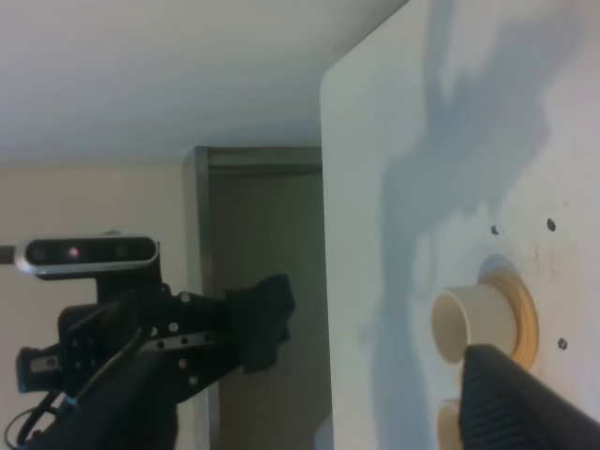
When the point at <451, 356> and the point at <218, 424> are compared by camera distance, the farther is the point at <218, 424>.
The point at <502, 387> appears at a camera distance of 4 in.
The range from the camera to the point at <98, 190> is 42 in.
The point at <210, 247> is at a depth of 41 in.
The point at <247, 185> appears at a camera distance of 42 in.
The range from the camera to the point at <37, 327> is 40 in.
